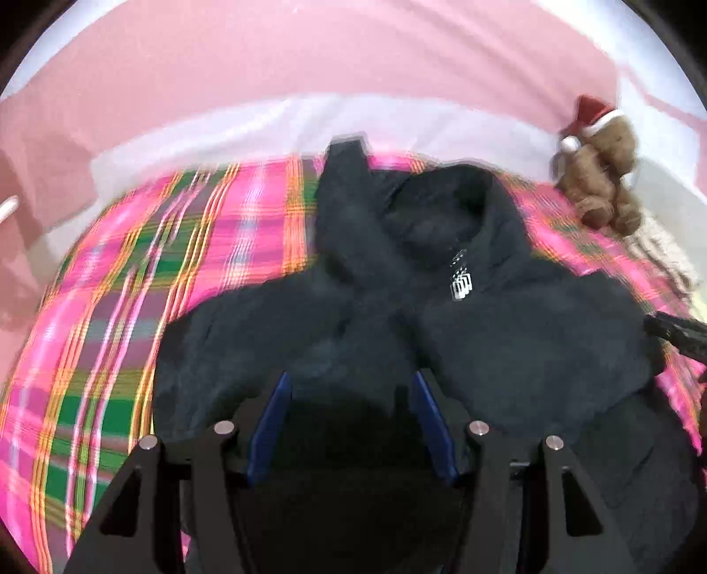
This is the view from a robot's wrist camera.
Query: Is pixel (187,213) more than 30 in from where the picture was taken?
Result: no
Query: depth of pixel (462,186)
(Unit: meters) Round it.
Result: about 0.33 m
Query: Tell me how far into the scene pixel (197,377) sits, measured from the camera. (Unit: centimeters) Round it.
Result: about 13 cm
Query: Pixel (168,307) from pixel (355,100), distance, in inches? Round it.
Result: about 22 in
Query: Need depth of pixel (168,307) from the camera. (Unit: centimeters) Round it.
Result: about 24 cm
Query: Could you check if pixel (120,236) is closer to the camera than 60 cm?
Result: yes
